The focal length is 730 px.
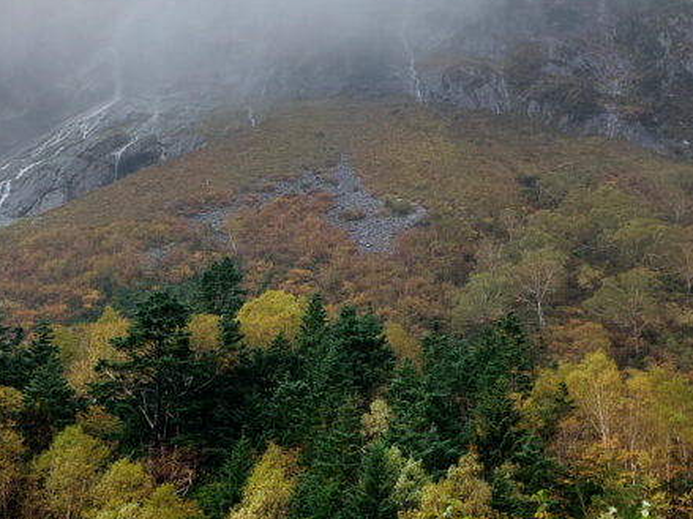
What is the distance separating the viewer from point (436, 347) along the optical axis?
5800 cm

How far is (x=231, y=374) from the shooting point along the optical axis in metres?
54.4

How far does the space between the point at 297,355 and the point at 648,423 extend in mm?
24276

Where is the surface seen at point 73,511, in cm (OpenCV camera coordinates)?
(-1376, 1236, 3877)

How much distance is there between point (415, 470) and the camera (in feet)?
120

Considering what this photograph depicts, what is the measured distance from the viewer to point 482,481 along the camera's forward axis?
122ft

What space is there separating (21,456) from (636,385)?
39.6 metres

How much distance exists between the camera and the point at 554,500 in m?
36.0

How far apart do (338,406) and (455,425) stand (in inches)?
268

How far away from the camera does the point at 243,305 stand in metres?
69.9

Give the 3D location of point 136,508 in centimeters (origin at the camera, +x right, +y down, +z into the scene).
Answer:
(-922, 1060, 3379)

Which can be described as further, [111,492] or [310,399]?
[310,399]

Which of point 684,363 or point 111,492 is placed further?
point 684,363

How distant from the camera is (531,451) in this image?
3955cm

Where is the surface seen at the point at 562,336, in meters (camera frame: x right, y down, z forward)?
(21.95, 7.45, 78.19)

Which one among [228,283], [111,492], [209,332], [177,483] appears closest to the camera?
[111,492]

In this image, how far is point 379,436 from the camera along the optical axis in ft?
143

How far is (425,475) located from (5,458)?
74.9 feet

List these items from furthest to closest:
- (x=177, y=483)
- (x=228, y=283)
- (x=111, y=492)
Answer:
(x=228, y=283) → (x=177, y=483) → (x=111, y=492)

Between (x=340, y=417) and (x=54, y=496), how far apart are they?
587 inches

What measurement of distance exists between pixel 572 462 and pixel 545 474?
582 centimetres

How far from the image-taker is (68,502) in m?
37.5
